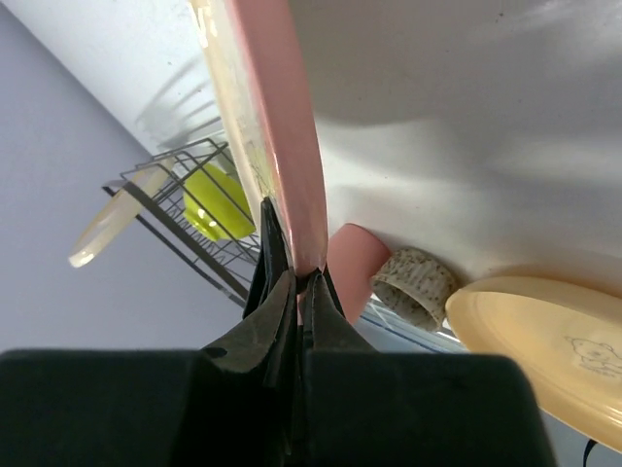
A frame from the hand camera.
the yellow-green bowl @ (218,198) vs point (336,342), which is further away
yellow-green bowl @ (218,198)
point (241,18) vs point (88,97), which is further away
point (88,97)
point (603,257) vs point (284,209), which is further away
point (603,257)
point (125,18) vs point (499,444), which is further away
point (125,18)
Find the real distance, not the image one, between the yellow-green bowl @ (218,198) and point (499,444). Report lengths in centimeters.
41.4
